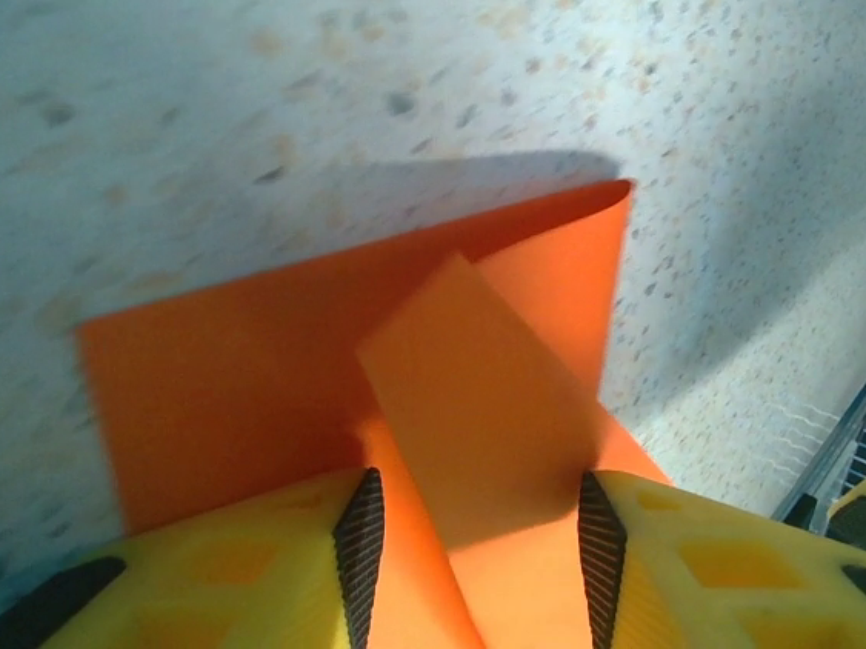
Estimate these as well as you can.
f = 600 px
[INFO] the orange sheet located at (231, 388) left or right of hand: Left
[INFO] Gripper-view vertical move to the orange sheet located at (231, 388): Up
